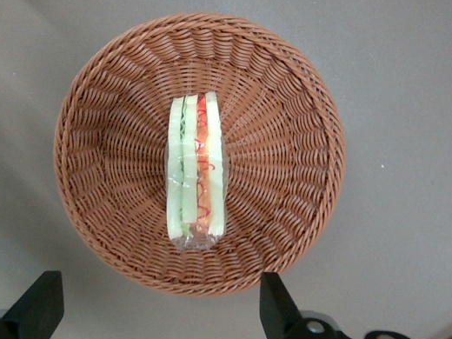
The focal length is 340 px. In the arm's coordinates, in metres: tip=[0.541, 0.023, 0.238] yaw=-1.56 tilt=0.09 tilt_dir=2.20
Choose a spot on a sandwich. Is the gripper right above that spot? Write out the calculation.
Sandwich: at (196, 177)
Spot straight below the gripper: (184, 199)
Offset right in the picture ≈ 0.008 m
Offset up in the picture ≈ 0.015 m
Picture right, in the arm's axes = (cos(yaw), sin(yaw)) = (cos(-1.56), sin(-1.56)) = (0.011, -1.000)
Picture up, in the arm's axes = (-sin(yaw), cos(yaw)) = (1.000, 0.011)
Move = offset right * picture right + offset up * picture up = 0.008 * (0.011, -1.000) + 0.015 * (1.000, 0.011) = (0.015, -0.008) m
Goal = tip + move = (0.541, 0.023) + (0.015, -0.008) = (0.556, 0.015) m
Distance to move = sqrt(0.015^2 + (-0.008)^2) = 0.017 m
Lined up (within 0.02 m)? 0.017 < 0.02, so yes
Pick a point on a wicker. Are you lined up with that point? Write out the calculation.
Wicker: at (162, 270)
Spot straight below the gripper: (184, 199)
Offset right in the picture ≈ -0.032 m
Offset up in the picture ≈ -0.110 m
Picture right, in the arm's axes = (cos(yaw), sin(yaw)) = (cos(-1.56), sin(-1.56)) = (0.011, -1.000)
Picture up, in the arm's axes = (-sin(yaw), cos(yaw)) = (1.000, 0.011)
Move = offset right * picture right + offset up * picture up = -0.032 * (0.011, -1.000) + (-0.110) * (1.000, 0.011) = (-0.110, 0.031) m
Goal = tip + move = (0.541, 0.023) + (-0.110, 0.031) = (0.431, 0.054) m
Distance to move = sqrt((-0.110)^2 + 0.031^2) = 0.114 m
Lined up (within 0.02 m)? 0.114 >= 0.02, so no
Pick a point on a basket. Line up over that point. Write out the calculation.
Basket: at (109, 156)
Spot straight below the gripper: (184, 199)
Offset right in the picture ≈ -0.095 m
Offset up in the picture ≈ 0.018 m
Picture right, in the arm's axes = (cos(yaw), sin(yaw)) = (cos(-1.56), sin(-1.56)) = (0.011, -1.000)
Picture up, in the arm's axes = (-sin(yaw), cos(yaw)) = (1.000, 0.011)
Move = offset right * picture right + offset up * picture up = -0.095 * (0.011, -1.000) + 0.018 * (1.000, 0.011) = (0.017, 0.095) m
Goal = tip + move = (0.541, 0.023) + (0.017, 0.095) = (0.558, 0.118) m
Distance to move = sqrt(0.017^2 + 0.095^2) = 0.097 m
Lined up to begin with (within 0.02 m)? 0.097 >= 0.02, so no
